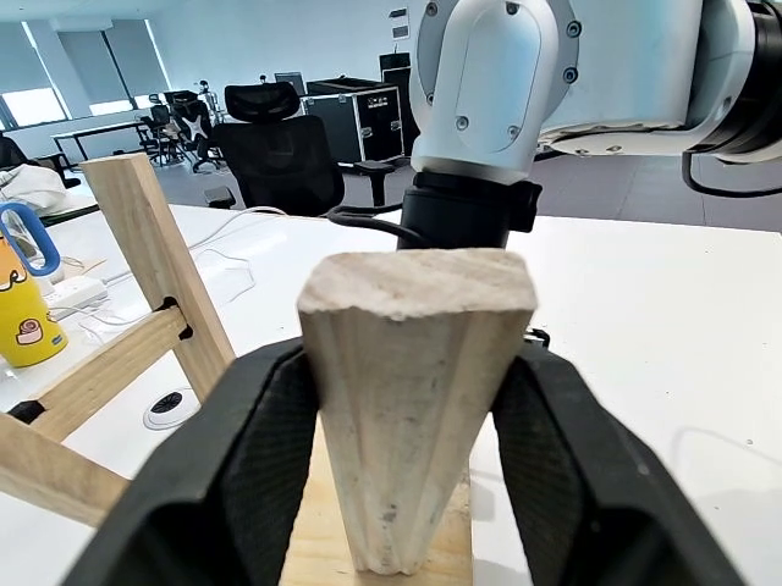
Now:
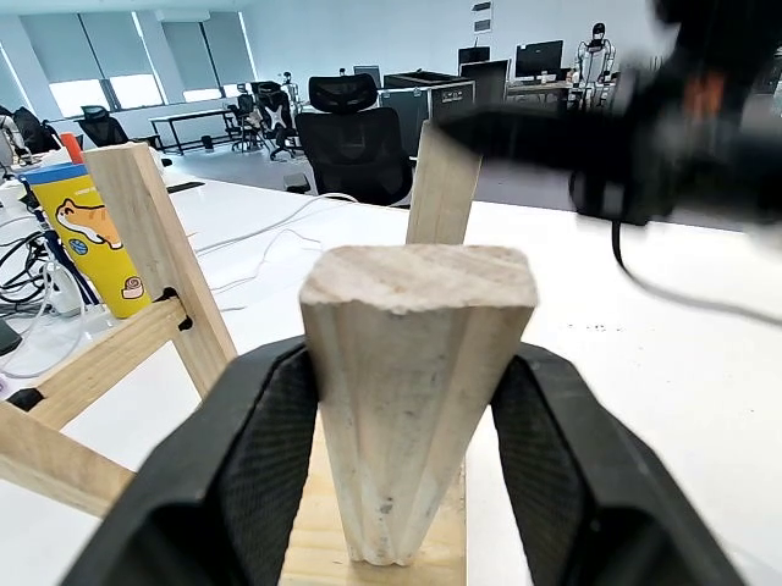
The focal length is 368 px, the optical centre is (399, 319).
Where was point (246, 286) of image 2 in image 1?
hidden
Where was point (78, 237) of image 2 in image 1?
out of view
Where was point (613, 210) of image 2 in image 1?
moved
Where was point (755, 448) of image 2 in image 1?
[673, 429]
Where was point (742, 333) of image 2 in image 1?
[652, 318]
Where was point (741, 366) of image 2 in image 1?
[654, 350]
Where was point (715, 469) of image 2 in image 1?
hidden
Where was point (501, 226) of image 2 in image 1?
hidden
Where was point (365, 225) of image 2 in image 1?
[295, 238]
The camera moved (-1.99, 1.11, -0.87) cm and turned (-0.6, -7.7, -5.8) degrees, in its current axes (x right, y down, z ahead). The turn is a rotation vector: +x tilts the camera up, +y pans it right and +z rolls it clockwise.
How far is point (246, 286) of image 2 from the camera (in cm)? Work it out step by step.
Same point in image 1: hidden, so can't triangulate
Depth ≈ 59.1 cm
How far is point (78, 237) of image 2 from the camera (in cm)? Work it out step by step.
Same point in image 1: out of view, so can't triangulate
Depth ≈ 47.2 cm
